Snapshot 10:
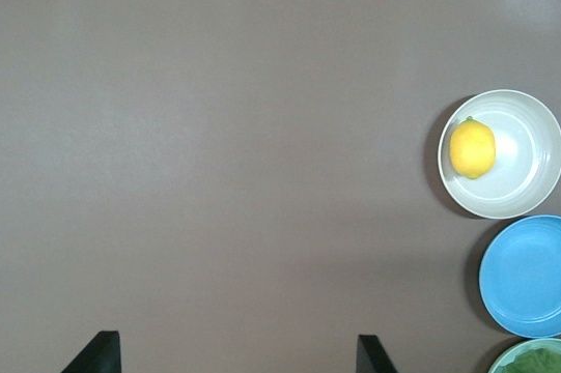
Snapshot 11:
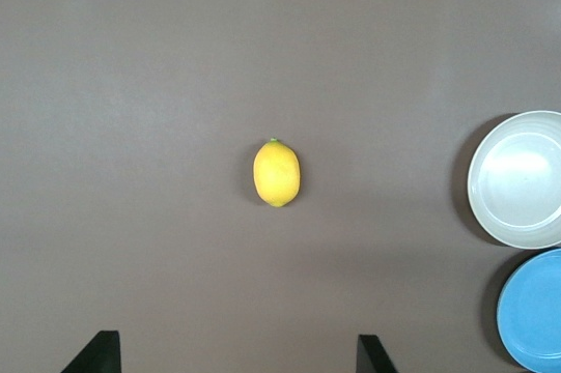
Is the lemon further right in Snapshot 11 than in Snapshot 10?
no
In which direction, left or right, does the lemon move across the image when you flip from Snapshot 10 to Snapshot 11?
left
